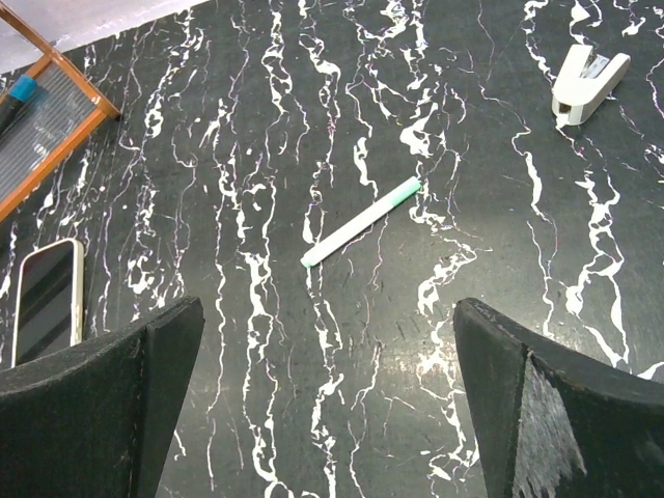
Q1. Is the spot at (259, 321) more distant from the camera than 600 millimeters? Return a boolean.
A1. false

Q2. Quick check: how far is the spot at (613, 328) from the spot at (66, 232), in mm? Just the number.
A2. 546

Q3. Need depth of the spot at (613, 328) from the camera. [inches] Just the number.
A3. 11.9

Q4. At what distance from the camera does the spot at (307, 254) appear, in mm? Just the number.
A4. 396

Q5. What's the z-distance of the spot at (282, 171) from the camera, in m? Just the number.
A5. 0.447

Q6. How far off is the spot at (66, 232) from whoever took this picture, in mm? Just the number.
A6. 518

